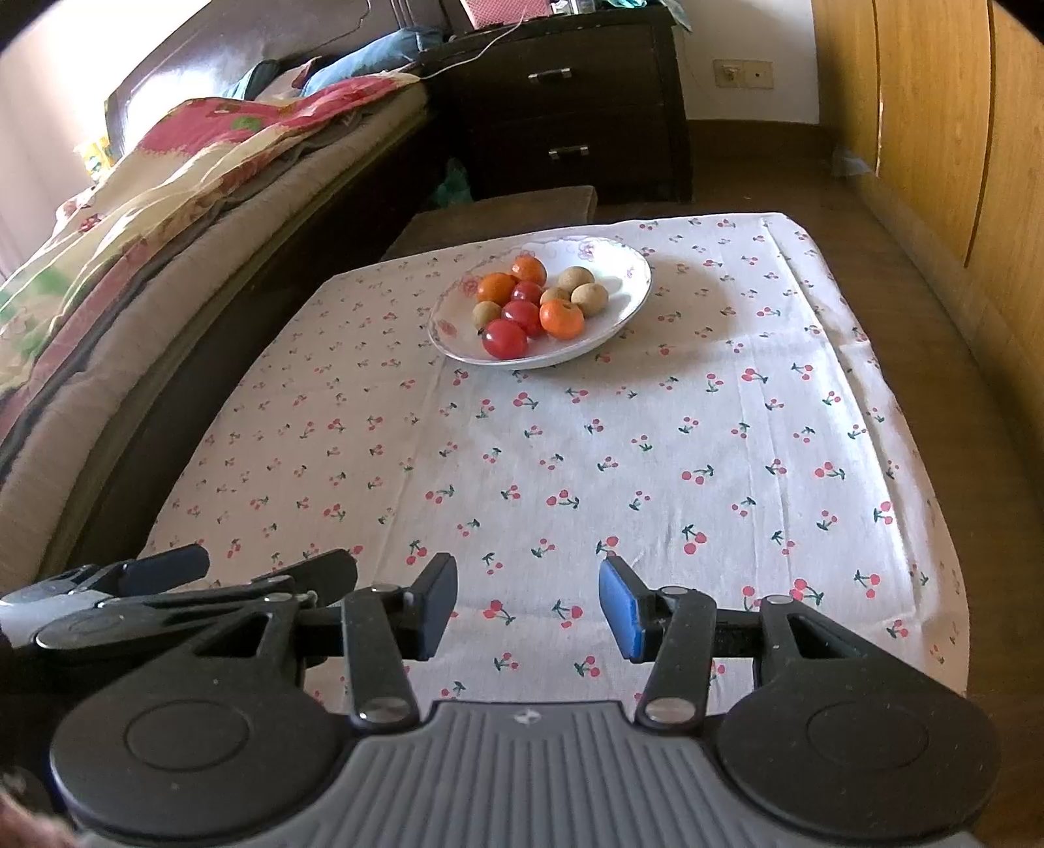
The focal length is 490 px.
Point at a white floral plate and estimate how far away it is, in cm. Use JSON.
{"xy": [618, 266], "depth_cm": 39.6}
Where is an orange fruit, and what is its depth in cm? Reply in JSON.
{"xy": [560, 316], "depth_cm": 35.3}
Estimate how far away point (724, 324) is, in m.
0.35
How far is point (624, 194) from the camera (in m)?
1.05
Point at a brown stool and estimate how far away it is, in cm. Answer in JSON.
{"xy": [556, 207], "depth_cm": 57.2}
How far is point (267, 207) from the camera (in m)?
0.52
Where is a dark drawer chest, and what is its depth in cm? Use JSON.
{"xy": [574, 98], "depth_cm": 87.0}
